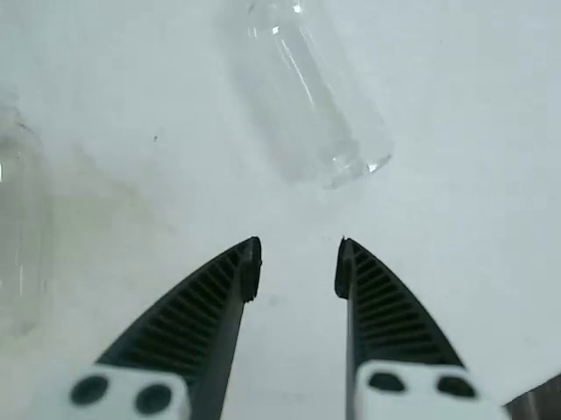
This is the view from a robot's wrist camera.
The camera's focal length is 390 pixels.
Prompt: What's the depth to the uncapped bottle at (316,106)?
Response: 221 millimetres or so.

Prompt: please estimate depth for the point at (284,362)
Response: I'd say 222 millimetres.

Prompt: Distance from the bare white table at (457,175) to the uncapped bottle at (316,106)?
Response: Looks like 92 millimetres.

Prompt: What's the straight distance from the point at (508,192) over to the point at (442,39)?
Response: Close to 98 millimetres.

